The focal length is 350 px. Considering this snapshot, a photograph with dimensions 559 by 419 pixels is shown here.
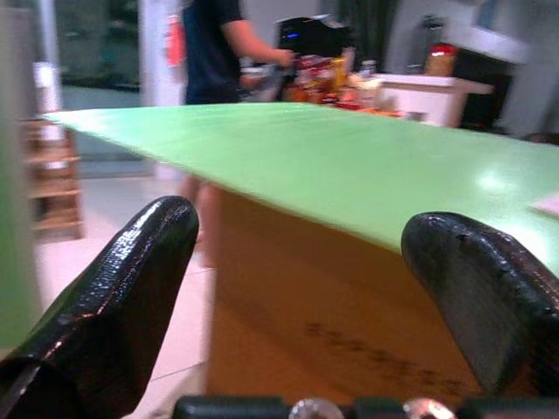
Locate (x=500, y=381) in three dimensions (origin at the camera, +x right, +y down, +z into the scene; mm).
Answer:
(41, 33, 66)

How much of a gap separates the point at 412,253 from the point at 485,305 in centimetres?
3.1

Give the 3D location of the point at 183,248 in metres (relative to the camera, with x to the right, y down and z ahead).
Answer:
(-0.024, 0.011, 0.088)

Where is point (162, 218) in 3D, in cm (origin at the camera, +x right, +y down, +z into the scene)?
(-2.7, 0.3, 8.1)

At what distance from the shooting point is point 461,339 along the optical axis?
78mm

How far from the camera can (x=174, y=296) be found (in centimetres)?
8.5

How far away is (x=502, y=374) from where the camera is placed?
6.5cm

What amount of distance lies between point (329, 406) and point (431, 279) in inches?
1.91

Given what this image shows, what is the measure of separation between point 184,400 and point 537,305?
0.196 ft

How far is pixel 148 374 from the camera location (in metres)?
0.07

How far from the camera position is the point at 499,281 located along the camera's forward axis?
0.221 feet

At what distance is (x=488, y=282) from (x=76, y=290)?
0.257ft

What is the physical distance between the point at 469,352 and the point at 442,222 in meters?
0.03

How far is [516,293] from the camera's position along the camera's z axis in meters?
0.06

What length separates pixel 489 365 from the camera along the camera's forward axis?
6.9 cm

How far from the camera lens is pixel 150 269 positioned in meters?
0.07

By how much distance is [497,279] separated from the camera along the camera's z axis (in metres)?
0.07
